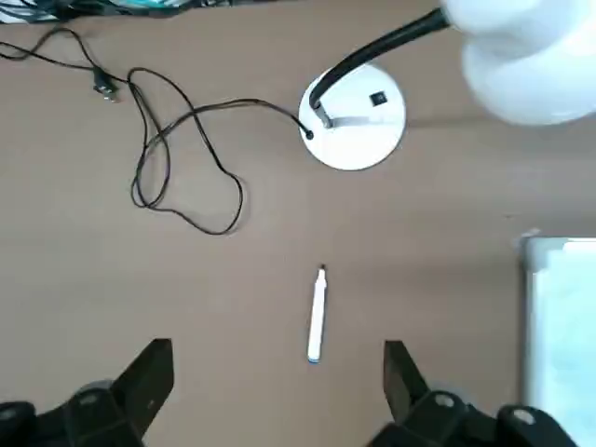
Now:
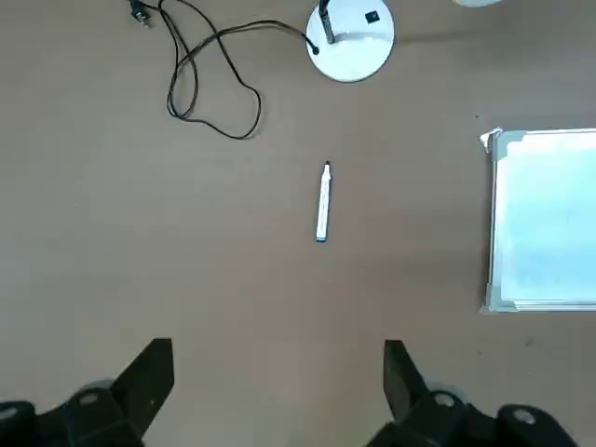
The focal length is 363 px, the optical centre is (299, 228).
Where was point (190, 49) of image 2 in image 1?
[162, 128]
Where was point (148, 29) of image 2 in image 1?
[114, 104]
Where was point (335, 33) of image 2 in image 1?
[332, 116]
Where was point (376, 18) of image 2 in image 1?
[383, 100]
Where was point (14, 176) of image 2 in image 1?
out of view
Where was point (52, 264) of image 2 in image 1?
out of view
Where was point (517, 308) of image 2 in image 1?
out of view
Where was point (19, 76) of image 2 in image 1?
out of view
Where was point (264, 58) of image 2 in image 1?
[248, 140]
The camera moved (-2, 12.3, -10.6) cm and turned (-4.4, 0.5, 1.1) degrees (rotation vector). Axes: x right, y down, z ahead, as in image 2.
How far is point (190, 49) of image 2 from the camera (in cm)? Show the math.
Match in image 1: (162, 128)
Lens distortion: small
Corrected for the turn = (162, 128) rotated by (4.4, -0.5, -1.1) degrees = (153, 100)
Disparity in y = 100 − 49 = 51 px
Pixels from centre = 100 − 228 = -128 px
Depth = (focal length × move down − pixels from centre × move ahead) / disparity = (363 × 12.3 − (-128) × (-10.6)) / 51 = (4464.9 − 1356.8) / 51 = 3108.1 / 51 = 60.9 cm
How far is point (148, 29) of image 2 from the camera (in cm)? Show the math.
Match in image 1: (114, 104)
Lens distortion: small
Corrected for the turn = (114, 104) rotated by (4.4, -0.5, -1.1) degrees = (102, 75)
Disparity in x = 102 − 148 = -46 px
Pixels from centre = 102 − 299 = -197 px
Depth = (focal length × move right − pixels from centre × move ahead) / disparity = (363 × (-2) − (-197) × (-10.6)) / (-46) = (-726 − 2088.2) / (-46) = -2814.2 / (-46) = 61.2 cm
